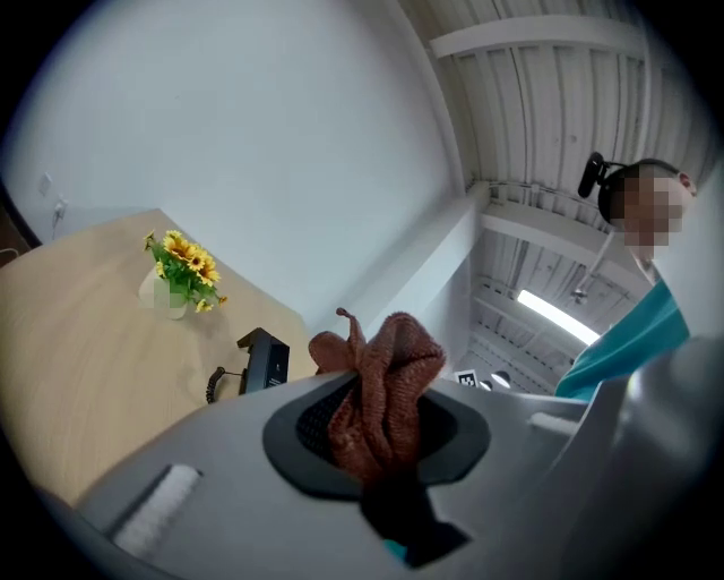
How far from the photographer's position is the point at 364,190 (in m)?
0.977

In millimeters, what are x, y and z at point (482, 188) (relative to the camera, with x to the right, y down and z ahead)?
(1195, -1005, 1399)

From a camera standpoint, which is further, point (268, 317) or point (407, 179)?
point (407, 179)

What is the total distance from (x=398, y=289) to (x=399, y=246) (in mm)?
376

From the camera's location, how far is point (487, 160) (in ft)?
4.054

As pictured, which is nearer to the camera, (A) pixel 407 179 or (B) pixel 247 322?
(B) pixel 247 322

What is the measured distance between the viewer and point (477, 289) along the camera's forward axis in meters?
2.936

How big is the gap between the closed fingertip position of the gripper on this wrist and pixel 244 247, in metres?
0.912

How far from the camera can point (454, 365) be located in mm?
4665

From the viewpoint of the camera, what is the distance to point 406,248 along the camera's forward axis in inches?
55.36

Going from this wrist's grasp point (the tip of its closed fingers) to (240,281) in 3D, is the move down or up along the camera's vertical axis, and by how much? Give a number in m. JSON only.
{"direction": "up", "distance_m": 0.081}

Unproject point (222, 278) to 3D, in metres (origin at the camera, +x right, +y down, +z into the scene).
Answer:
(-0.590, -0.038, 0.587)

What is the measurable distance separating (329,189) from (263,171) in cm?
35.7

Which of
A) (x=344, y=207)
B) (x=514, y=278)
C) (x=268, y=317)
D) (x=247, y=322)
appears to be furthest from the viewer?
(x=514, y=278)

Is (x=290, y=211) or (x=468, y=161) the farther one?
(x=468, y=161)

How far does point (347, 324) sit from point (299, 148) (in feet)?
3.744

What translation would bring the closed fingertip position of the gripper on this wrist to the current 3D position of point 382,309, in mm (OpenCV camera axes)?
(118, 107, 1085)

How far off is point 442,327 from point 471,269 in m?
1.145

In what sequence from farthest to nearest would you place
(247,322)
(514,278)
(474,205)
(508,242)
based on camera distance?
(514,278), (508,242), (474,205), (247,322)

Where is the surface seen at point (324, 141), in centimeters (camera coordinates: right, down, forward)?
(-21.1, -75.3, 71.0)

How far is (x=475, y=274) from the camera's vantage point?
2.553 meters

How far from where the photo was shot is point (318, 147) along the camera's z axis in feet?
2.345

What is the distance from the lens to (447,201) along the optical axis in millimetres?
1457

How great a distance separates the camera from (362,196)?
0.989 m

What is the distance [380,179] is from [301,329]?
1.043 metres

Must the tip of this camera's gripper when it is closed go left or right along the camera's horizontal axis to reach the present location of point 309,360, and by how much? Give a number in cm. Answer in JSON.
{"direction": "left", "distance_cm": 24.8}

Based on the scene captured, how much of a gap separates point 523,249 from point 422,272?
160.9cm
